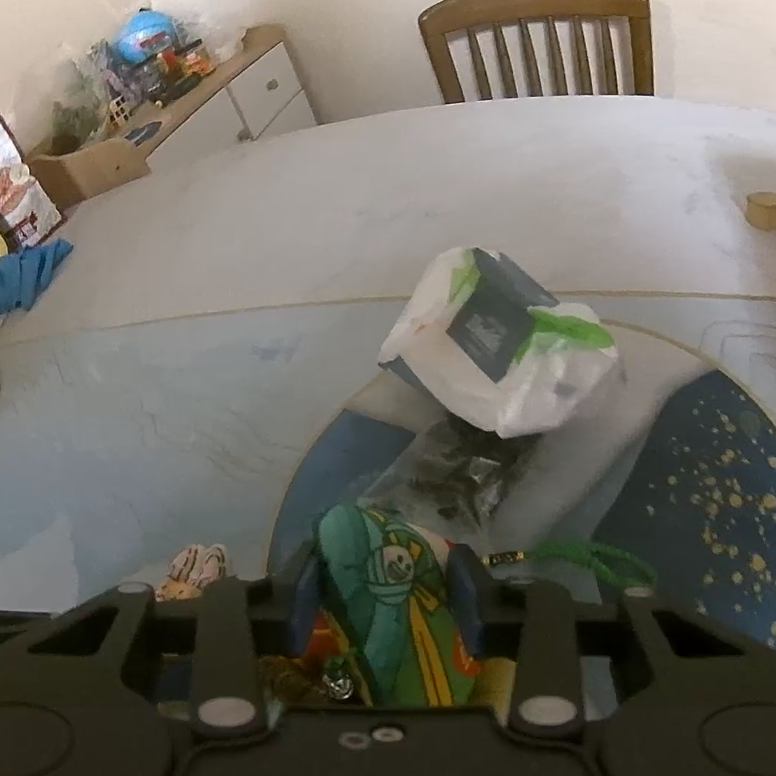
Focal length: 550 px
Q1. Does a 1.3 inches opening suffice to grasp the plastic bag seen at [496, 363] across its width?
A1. no

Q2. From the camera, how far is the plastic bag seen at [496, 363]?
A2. approximately 8.5 inches

